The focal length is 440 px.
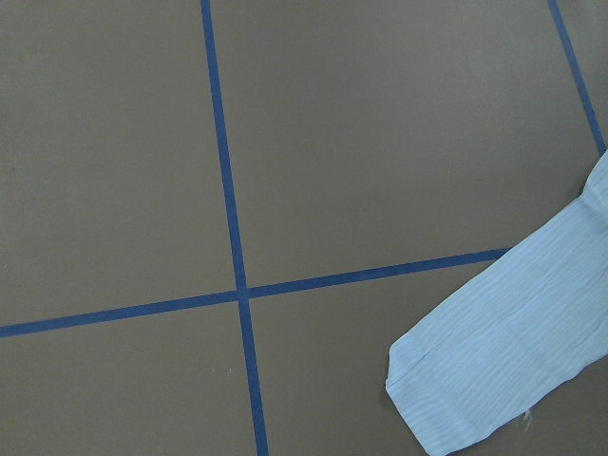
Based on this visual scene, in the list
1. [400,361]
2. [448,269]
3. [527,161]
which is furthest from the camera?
[527,161]

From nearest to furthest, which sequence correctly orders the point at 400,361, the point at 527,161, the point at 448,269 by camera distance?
1. the point at 400,361
2. the point at 448,269
3. the point at 527,161

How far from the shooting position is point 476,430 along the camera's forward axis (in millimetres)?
401

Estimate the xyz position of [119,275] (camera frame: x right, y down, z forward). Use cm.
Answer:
(-17.6, 4.3, 42.1)

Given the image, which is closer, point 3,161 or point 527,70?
point 3,161

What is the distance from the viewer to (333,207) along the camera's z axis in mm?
446

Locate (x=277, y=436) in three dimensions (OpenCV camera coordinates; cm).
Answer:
(-2.4, 18.4, 39.6)

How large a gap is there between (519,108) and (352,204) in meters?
0.216

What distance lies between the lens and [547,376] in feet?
1.363

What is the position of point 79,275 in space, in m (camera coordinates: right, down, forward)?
(-0.214, 0.043, 0.419)

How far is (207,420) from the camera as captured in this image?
1.299 ft

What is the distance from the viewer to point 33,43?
472 millimetres

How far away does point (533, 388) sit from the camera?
41.3cm

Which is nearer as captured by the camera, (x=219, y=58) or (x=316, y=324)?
(x=316, y=324)

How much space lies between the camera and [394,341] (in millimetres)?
420

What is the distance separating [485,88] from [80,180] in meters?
0.437

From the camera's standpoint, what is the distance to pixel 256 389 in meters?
0.404

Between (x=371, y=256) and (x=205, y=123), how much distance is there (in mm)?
219

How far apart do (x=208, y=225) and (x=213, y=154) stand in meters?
0.075

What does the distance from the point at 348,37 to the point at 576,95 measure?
0.261 metres

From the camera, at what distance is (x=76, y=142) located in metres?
0.449

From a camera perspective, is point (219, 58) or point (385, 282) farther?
point (219, 58)

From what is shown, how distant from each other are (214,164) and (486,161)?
28.4 centimetres
